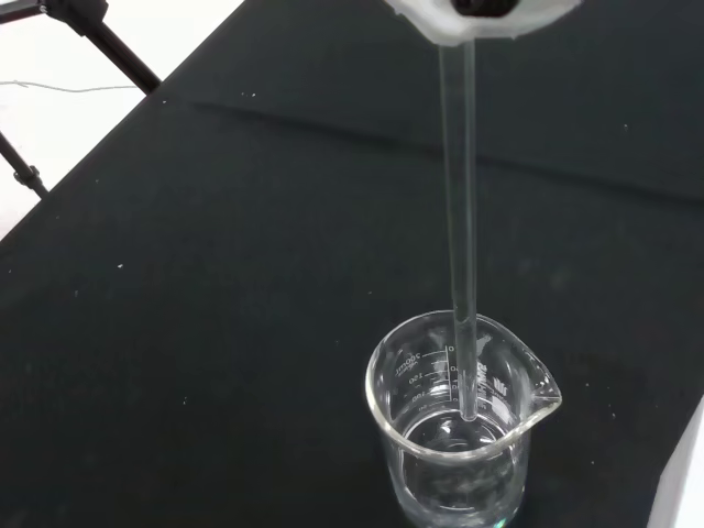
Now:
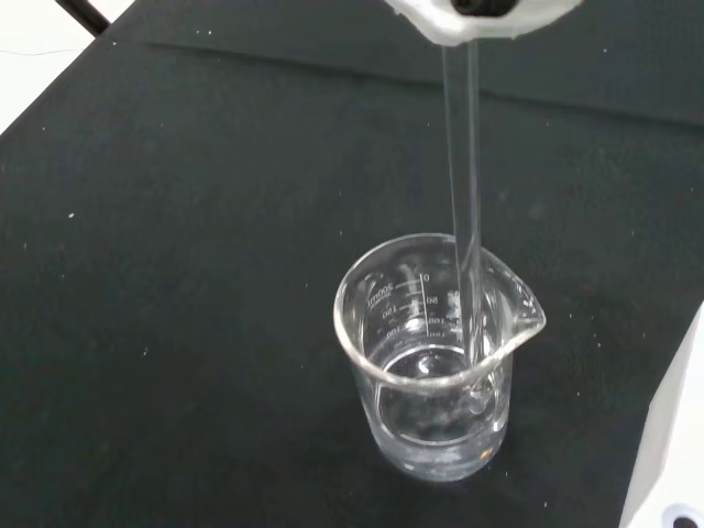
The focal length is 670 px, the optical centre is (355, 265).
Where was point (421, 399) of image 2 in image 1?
[444, 469]
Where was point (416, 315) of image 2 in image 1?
[440, 381]
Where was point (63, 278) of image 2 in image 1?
[108, 327]
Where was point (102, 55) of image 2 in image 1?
[153, 113]
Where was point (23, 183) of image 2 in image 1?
[75, 234]
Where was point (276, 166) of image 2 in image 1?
[311, 227]
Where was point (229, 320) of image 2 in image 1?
[262, 375]
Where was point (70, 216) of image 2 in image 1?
[118, 266]
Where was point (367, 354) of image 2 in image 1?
[393, 417]
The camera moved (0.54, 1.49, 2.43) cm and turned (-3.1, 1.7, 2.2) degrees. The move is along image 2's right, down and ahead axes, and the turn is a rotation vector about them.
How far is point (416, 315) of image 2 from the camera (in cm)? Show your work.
Same point in image 1: (440, 381)
Lens distortion: small
With the camera's turn undone = (440, 381) rotated by (3.1, -1.7, -2.2) degrees = (423, 341)
Shift in y = 341 - 315 = 26 px
Pixels from centre = 341 - 265 = 76 px
Depth = (focal length · move down - pixels from centre · move ahead) / shift = (670 · 1.49 - 76 · 2.43) / 26 = (998.3 - 184.68) / 26 = 813.62 / 26 = 31.3 cm
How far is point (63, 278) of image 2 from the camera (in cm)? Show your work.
Same point in image 1: (108, 327)
Lens distortion: small
With the camera's turn undone = (108, 327) rotated by (3.1, -1.7, -2.2) degrees = (88, 301)
Shift in x = 88 - 63 = 25 px
Pixels from centre = 88 - 355 = -267 px
Depth = (focal length · move right - pixels from centre · move ahead) / shift = (670 · 0.54 - (-267) · 2.43) / 25 = (361.8 - (-648.81)) / 25 = 1010.61 / 25 = 40.4 cm
